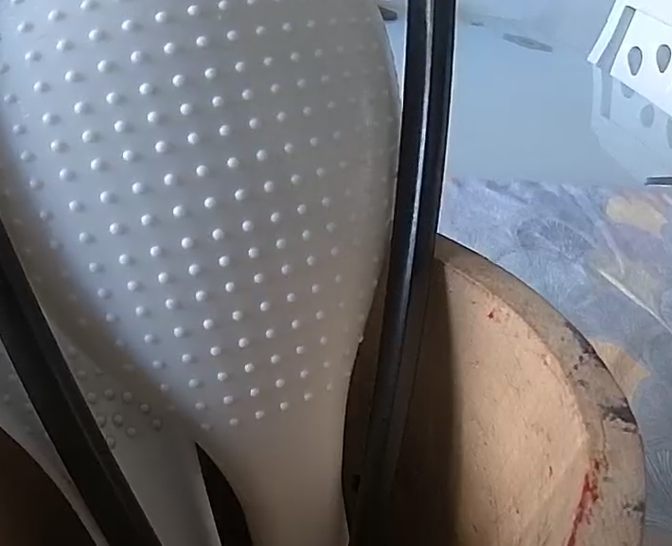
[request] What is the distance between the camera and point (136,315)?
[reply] ~71 mm
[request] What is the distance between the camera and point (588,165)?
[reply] ~459 mm
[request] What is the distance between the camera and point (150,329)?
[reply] ~72 mm
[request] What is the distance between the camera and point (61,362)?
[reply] ~66 mm
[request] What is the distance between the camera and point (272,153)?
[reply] ~69 mm
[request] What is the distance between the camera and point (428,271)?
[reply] ~86 mm
